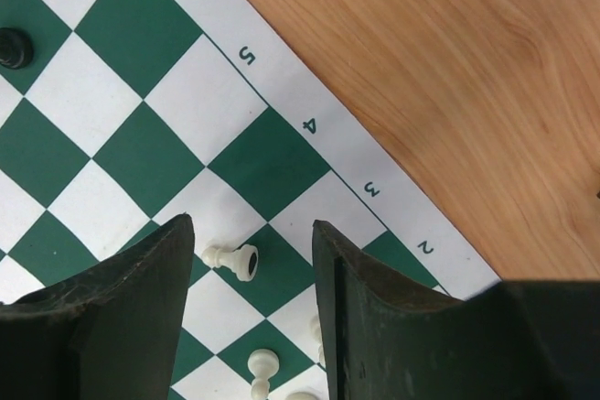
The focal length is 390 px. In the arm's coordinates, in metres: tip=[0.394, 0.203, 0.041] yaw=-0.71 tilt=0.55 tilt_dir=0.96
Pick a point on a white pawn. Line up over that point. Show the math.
White pawn: at (240, 260)
Spot straight below the gripper: (256, 202)
Error right in the picture ≈ -0.007 m
Error up in the picture ≈ -0.023 m
Picture right, in the arm's axes = (cos(yaw), sin(yaw)) = (cos(-0.71), sin(-0.71)) = (0.758, -0.652)
Picture up, in the arm's axes = (-sin(yaw), cos(yaw)) = (0.652, 0.758)
Move = error right × picture right + error up × picture up = -0.007 × (0.758, -0.652) + (-0.023) × (0.652, 0.758) = (-0.020, -0.013) m
New position = tip + move = (0.394, 0.203) + (-0.020, -0.013) = (0.374, 0.190) m
Length of the move = √((-0.020)² + (-0.013)²) = 0.024 m
Lined up before the move (within 0.02 m)? 0.024 ≥ 0.02, so no
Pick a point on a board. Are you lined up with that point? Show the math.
Board: at (166, 116)
Spot straight below the gripper: (256, 202)
Error right in the picture ≈ -0.036 m
Error up in the picture ≈ 0.037 m
Picture right, in the arm's axes = (cos(yaw), sin(yaw)) = (cos(-0.71), sin(-0.71)) = (0.758, -0.652)
Picture up, in the arm's axes = (-sin(yaw), cos(yaw)) = (0.652, 0.758)
Move = error right × picture right + error up × picture up = -0.036 × (0.758, -0.652) + 0.037 × (0.652, 0.758) = (-0.003, 0.052) m
New position = tip + move = (0.394, 0.203) + (-0.003, 0.052) = (0.391, 0.255) m
Length of the move = √((-0.003)² + 0.052²) = 0.052 m
Lined up (within 0.02 m)? 0.052 ≥ 0.02, so no
